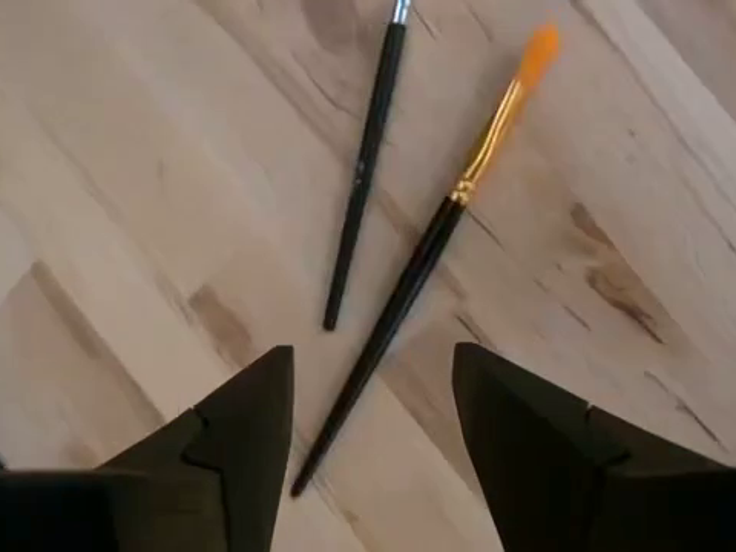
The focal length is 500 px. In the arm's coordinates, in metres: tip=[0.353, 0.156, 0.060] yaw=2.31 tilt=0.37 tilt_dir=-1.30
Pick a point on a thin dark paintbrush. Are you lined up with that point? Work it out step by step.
Thin dark paintbrush: pixel (545, 45)
Going straight down, the gripper lands at: (431, 292)
Gap right in the image ~ 0.031 m
Gap up in the image ~ 0.079 m
Image right, in the arm's axes = (cos(yaw), sin(yaw)) = (cos(2.31), sin(2.31)) = (-0.674, 0.739)
Image up, in the arm's axes = (-sin(yaw), cos(yaw)) = (-0.739, -0.674)
Move = gap right * image right + gap up * image up = 0.031 * (-0.674, 0.739) + 0.079 * (-0.739, -0.674) = (-0.079, -0.030) m
Target = tip + move = (0.353, 0.156) + (-0.079, -0.030) = (0.274, 0.126) m
Distance to move = sqrt((-0.079)**2 + (-0.030)**2) = 0.085 m
Lined up (within 0.02 m)? 0.085 >= 0.02, so no
